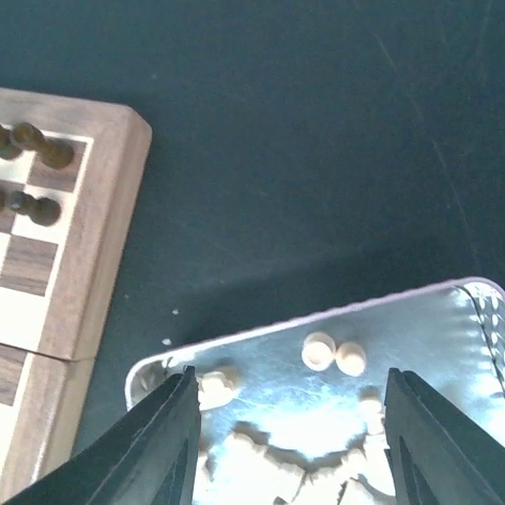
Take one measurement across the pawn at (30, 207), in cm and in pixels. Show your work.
Actual span ≈ 2.7 cm
Opposite edges: (7, 202), (59, 215)
Span in the image = √((59 - 7)² + (215 - 202)²) = 54 px
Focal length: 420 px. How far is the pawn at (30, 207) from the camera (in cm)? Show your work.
Distance from the camera = focal length × actual span / span in the image = 420 × 2.7 / 54 = 21.0 cm
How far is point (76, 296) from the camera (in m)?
0.22
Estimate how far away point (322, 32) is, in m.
0.25
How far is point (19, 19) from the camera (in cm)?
28.3
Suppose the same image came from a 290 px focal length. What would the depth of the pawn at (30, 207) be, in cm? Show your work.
Distance from the camera = focal length × actual span / span in the image = 290 × 2.7 / 54 = 14.5 cm
